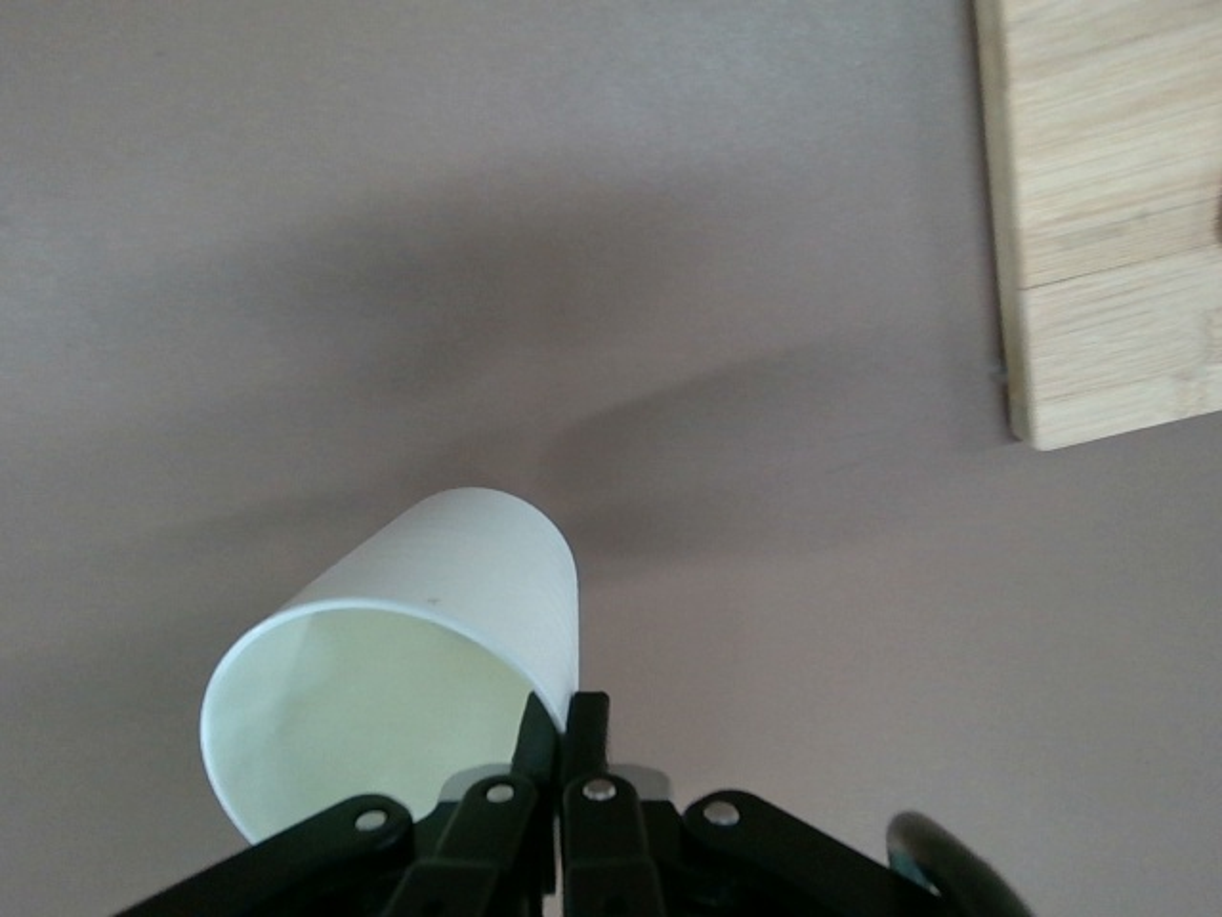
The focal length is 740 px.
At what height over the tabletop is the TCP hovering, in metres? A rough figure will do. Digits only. 0.11
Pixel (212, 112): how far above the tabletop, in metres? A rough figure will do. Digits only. 0.00
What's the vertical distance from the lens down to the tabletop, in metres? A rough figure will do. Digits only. 0.24
